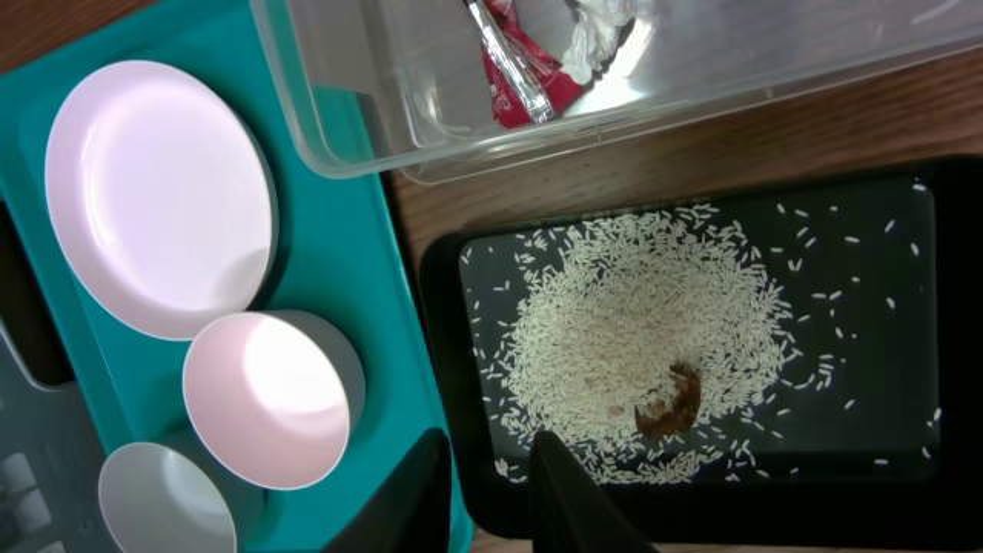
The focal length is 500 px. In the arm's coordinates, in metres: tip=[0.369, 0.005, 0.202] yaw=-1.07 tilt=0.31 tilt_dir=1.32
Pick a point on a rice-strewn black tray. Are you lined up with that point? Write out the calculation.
Rice-strewn black tray: at (851, 501)
Going straight down, the gripper lands at: (569, 260)
Offset right in the picture: about 0.162 m
Offset up in the picture: about -0.127 m
Picture right, in the arm's axes = (cos(yaw), sin(yaw)) = (cos(-1.07), sin(-1.07)) = (0.480, -0.877)
Picture up, in the arm's axes = (-sin(yaw), cos(yaw)) = (0.877, 0.480)
Move = offset right * picture right + offset up * picture up = 0.162 * (0.480, -0.877) + (-0.127) * (0.877, 0.480) = (-0.034, -0.203) m
Goal = tip + move = (0.369, 0.005) + (-0.034, -0.203) = (0.335, -0.198) m
Distance to move = sqrt((-0.034)^2 + (-0.203)^2) = 0.206 m
Lined up (within 0.02 m)? 0.206 >= 0.02, so no
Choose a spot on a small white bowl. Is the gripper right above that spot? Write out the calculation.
Small white bowl: at (274, 377)
Going straight down, the gripper lands at: (569, 260)
Offset right in the picture: about -0.202 m
Offset up in the picture: about -0.094 m
Picture right, in the arm's axes = (cos(yaw), sin(yaw)) = (cos(-1.07), sin(-1.07)) = (0.480, -0.877)
Picture up, in the arm's axes = (-sin(yaw), cos(yaw)) = (0.877, 0.480)
Move = offset right * picture right + offset up * picture up = -0.202 * (0.480, -0.877) + (-0.094) * (0.877, 0.480) = (-0.179, 0.132) m
Goal = tip + move = (0.369, 0.005) + (-0.179, 0.132) = (0.190, 0.137) m
Distance to move = sqrt((-0.179)^2 + 0.132^2) = 0.222 m
Lined up (within 0.02 m)? 0.222 >= 0.02, so no
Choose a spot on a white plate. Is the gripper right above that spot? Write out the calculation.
White plate: at (158, 186)
Going straight down, the gripper lands at: (569, 260)
Offset right in the picture: about -0.287 m
Offset up in the picture: about 0.038 m
Picture right, in the arm's axes = (cos(yaw), sin(yaw)) = (cos(-1.07), sin(-1.07)) = (0.480, -0.877)
Picture up, in the arm's axes = (-sin(yaw), cos(yaw)) = (0.877, 0.480)
Move = offset right * picture right + offset up * picture up = -0.287 * (0.480, -0.877) + 0.038 * (0.877, 0.480) = (-0.104, 0.270) m
Goal = tip + move = (0.369, 0.005) + (-0.104, 0.270) = (0.265, 0.275) m
Distance to move = sqrt((-0.104)^2 + 0.270^2) = 0.289 m
Lined up (within 0.02 m)? 0.289 >= 0.02, so no
